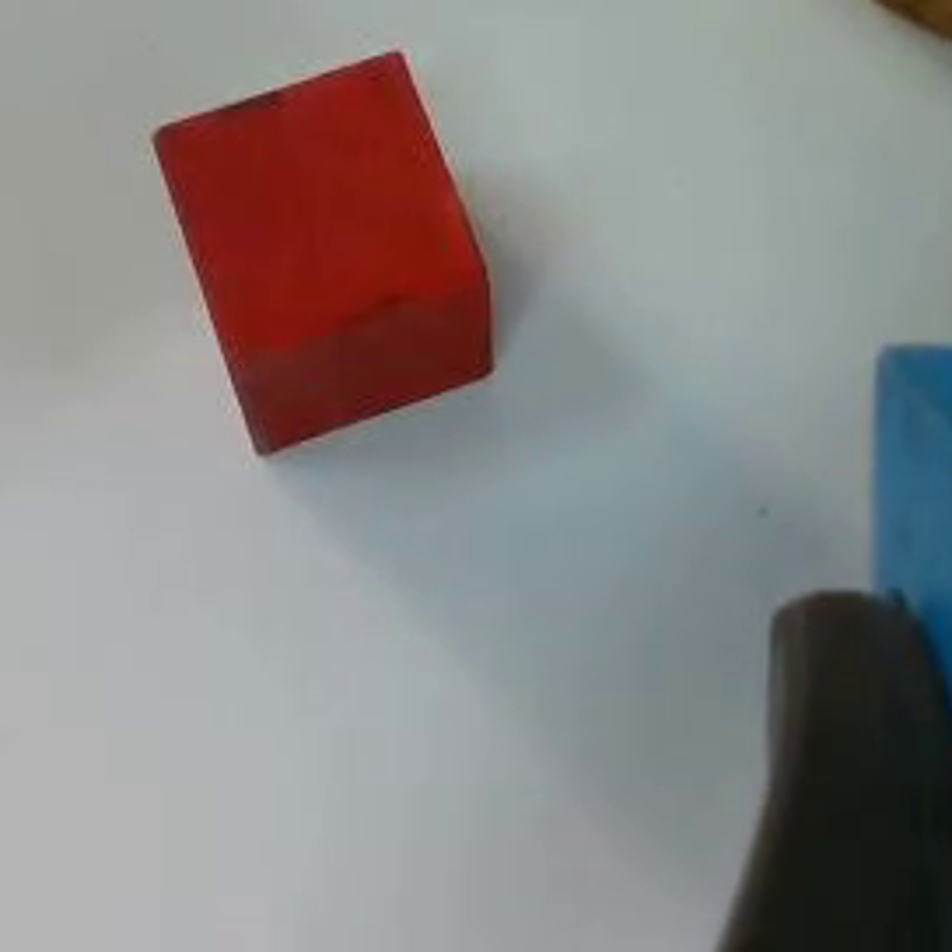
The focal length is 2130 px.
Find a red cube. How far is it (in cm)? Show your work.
Pixel: (323, 218)
Endpoints: (280, 88), (388, 410)
Span in pixels = √((388 − 280)² + (410 − 88)²) = 340 px
Actual span ≈ 6.5 cm
Depth = focal length × actual span ÷ span in pixels = 2130 × 6.5 ÷ 340 = 40.7 cm
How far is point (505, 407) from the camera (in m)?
0.413
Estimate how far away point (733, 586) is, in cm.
39.8
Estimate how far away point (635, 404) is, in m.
0.414
